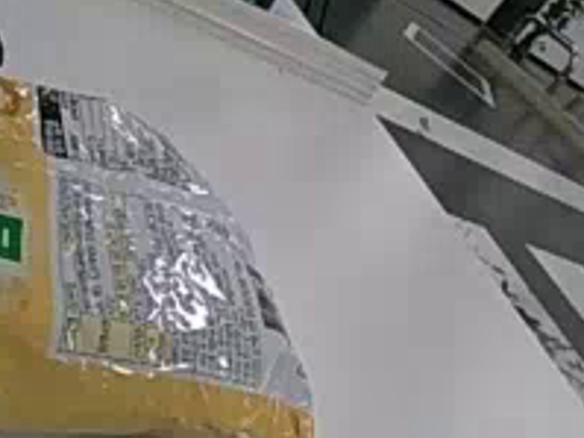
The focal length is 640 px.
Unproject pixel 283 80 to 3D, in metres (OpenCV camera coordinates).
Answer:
(-0.011, -0.143, 0.675)

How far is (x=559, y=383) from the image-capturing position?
0.489 m

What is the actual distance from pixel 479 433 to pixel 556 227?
3957 mm

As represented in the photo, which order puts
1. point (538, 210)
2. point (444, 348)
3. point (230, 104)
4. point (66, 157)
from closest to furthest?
point (66, 157) < point (444, 348) < point (230, 104) < point (538, 210)

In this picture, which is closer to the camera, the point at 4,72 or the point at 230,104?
the point at 4,72

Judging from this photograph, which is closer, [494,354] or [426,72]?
[494,354]

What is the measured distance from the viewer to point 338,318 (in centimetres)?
38.6

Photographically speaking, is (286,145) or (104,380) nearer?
(104,380)

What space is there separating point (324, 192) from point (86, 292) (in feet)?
1.111

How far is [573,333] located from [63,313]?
9.853ft

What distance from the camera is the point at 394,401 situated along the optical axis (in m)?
0.356

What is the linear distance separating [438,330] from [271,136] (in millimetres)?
212

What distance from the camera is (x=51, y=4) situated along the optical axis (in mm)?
494

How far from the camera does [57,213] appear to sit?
0.211m

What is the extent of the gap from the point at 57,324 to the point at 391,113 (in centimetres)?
388.6

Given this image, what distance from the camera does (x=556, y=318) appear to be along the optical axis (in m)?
2.873

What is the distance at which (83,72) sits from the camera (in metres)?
0.442

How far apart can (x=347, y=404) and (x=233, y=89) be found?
33.5cm

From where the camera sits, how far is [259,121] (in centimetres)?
55.2

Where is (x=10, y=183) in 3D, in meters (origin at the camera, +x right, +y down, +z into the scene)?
(-0.095, -0.012, 0.209)

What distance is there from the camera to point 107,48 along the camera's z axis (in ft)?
1.619

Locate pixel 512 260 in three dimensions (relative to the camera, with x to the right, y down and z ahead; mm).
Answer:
(1040, 200, 3119)

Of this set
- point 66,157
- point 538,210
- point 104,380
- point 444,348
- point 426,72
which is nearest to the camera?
point 104,380
